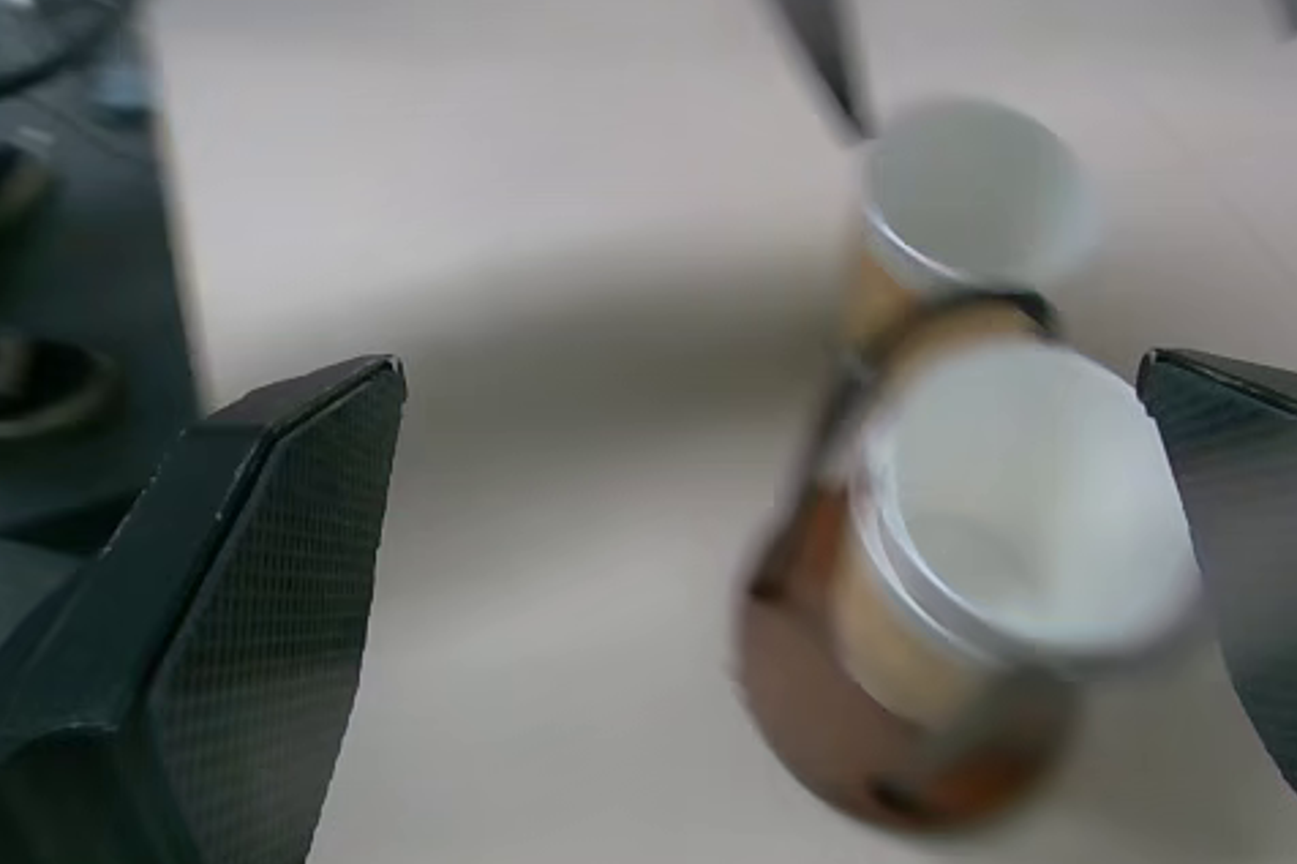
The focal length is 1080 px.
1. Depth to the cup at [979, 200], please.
32.7 cm, roughly.
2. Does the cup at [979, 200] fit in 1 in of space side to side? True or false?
False.
